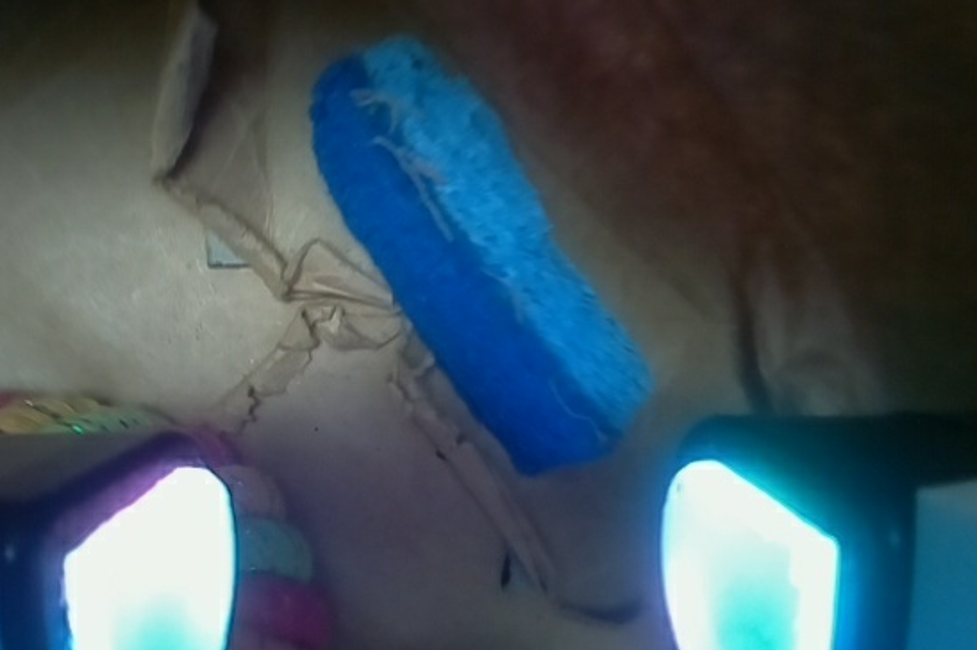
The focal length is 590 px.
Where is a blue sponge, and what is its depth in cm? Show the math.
Position in the image: (429, 184)
Endpoints: (354, 56), (594, 458)
Apparent span = sqrt((594 - 354)^2 + (458 - 56)^2) = 468 px
Physical span: about 6.9 cm
Distance = focal length * physical span / apparent span = 590 * 6.9 / 468 = 8.7 cm
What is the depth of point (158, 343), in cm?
10.5
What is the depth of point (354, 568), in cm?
10.6
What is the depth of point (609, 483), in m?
0.111
